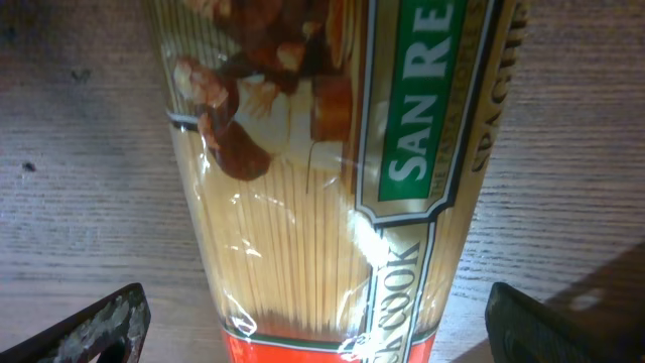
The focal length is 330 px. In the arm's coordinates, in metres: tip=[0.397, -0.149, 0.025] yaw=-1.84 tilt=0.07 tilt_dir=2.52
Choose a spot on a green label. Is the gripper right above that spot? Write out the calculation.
Green label: pixel (430, 19)
Going straight down, the gripper lands at: (319, 293)
Error right in the picture ≈ 0.021 m
Error up in the picture ≈ 0.073 m
Picture right, in the arm's axes = (cos(yaw), sin(yaw)) = (cos(-1.84), sin(-1.84)) = (-0.266, -0.964)
Picture up, in the arm's axes = (-sin(yaw), cos(yaw)) = (0.964, -0.266)
Move = error right × picture right + error up × picture up = 0.021 × (-0.266, -0.964) + 0.073 × (0.964, -0.266) = (0.065, -0.040) m
New position = tip + move = (0.397, -0.149) + (0.065, -0.040) = (0.462, -0.189) m
Length of the move = √(0.065² + (-0.040)²) = 0.076 m
Lined up (within 0.02 m)? 0.076 ≥ 0.02, so no
